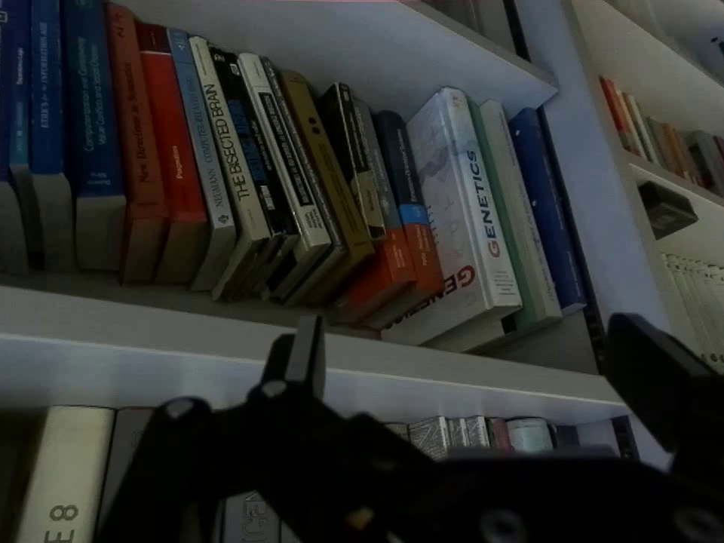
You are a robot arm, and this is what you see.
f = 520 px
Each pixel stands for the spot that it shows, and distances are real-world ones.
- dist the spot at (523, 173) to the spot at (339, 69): 26cm
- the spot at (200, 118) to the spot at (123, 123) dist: 7cm
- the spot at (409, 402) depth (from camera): 40cm
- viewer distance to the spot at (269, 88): 56cm
